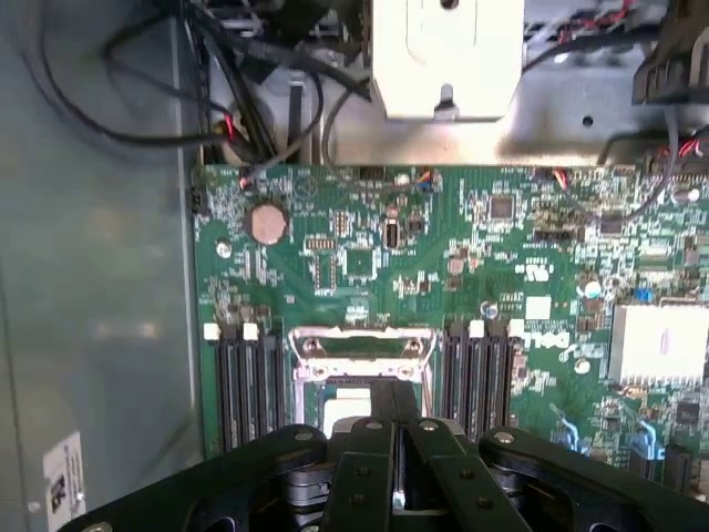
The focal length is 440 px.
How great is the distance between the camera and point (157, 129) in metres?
0.195

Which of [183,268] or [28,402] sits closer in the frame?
[28,402]

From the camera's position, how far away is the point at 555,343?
23.5 centimetres

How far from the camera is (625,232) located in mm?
226

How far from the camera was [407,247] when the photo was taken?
230 mm

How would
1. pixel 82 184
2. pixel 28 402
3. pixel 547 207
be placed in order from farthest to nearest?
pixel 547 207 > pixel 82 184 > pixel 28 402

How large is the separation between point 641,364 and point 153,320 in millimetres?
243

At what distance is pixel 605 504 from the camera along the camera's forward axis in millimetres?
81

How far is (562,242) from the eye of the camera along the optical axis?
226 mm

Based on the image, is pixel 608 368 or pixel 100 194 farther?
pixel 608 368

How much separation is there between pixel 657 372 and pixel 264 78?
0.842ft

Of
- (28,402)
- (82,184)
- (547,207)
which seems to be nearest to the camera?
(28,402)

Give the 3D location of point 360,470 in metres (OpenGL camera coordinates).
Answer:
(0.001, -0.040, -0.087)

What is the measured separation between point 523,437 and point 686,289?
0.188 meters

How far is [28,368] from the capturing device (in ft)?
0.396

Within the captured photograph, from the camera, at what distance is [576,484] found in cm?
8.6

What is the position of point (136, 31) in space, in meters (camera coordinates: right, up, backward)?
(-0.086, 0.095, -0.171)

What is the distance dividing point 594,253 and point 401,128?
0.122 m

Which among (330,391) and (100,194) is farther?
(330,391)

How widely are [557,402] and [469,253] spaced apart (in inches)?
3.88

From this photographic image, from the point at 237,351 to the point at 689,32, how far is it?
0.771ft

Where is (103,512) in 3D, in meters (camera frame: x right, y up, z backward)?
(-0.044, -0.042, -0.075)

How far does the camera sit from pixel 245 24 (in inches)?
7.81
